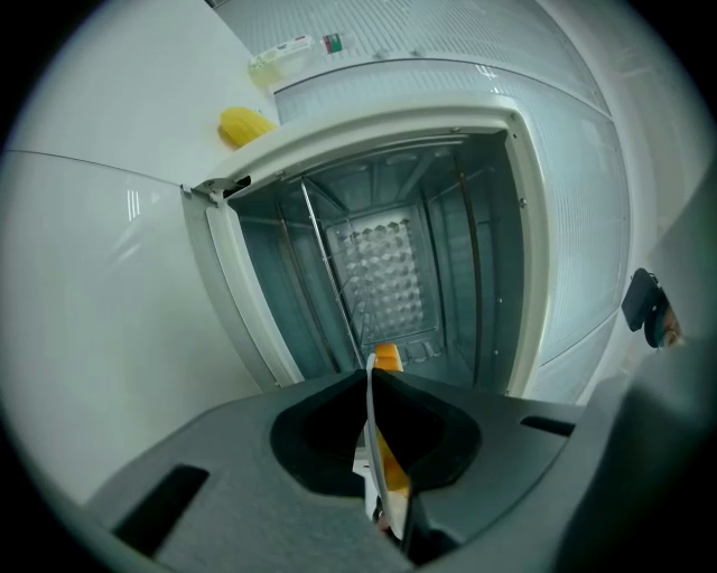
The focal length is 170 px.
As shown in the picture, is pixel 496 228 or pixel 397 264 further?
pixel 397 264

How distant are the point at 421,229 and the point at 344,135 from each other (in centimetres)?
27.0

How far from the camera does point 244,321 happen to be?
0.109 meters

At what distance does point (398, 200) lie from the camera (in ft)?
0.923

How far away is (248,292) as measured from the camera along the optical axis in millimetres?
110

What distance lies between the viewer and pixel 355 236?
12.98 inches

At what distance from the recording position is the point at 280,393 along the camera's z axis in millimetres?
70

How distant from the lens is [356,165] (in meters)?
0.111

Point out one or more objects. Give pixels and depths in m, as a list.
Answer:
- microwave (387, 257): 0.341 m

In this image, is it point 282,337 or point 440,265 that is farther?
point 440,265

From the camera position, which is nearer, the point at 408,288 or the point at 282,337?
the point at 282,337

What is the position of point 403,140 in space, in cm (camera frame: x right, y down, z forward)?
(2.6, -9.4, 8.8)

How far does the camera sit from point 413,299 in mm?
368

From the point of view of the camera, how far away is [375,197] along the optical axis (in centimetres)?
22.6

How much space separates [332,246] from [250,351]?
0.848 feet

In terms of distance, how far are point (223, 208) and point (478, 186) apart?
221 mm

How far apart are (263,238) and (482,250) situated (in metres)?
0.234

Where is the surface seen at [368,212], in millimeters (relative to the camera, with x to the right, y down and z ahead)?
(10, -142, 308)
